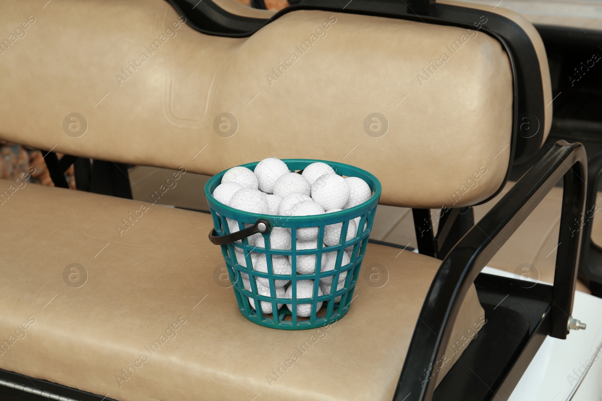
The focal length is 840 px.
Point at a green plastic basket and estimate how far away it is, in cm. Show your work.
Position in the image: (295, 223)
Opposite edges: (230, 279), (373, 221)
Size in the image = sqrt((373 - 230)**2 + (279 - 221)**2) = 154 px
Physical size ~ 18.2 cm
Depth = focal length * physical size / size in the image = 840 * 18.2 / 154 = 99.3 cm
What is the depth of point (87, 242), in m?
1.26
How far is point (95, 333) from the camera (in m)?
1.04
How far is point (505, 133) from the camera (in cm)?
124.1
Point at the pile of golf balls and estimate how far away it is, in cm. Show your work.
Position in the image: (293, 202)
Opposite edges: (280, 160), (309, 315)
Size in the image = sqrt((309 - 280)**2 + (315 - 160)**2) = 158 px
Physical size ~ 18.5 cm
Depth = focal length * physical size / size in the image = 840 * 18.5 / 158 = 98.4 cm
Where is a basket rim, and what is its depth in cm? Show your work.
Position in the image: (295, 219)
Opposite edges: (207, 201), (379, 197)
Size in the image = sqrt((379 - 207)**2 + (201 - 197)**2) = 172 px
Physical size ~ 19.3 cm
Depth = focal length * physical size / size in the image = 840 * 19.3 / 172 = 94.3 cm
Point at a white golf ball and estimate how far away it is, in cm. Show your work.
Position in the image: (266, 293)
Opposite edges: (244, 288), (282, 304)
Size in the image = sqrt((282 - 244)**2 + (304 - 288)**2) = 41 px
Physical size ~ 4.9 cm
Depth = focal length * physical size / size in the image = 840 * 4.9 / 41 = 100.4 cm
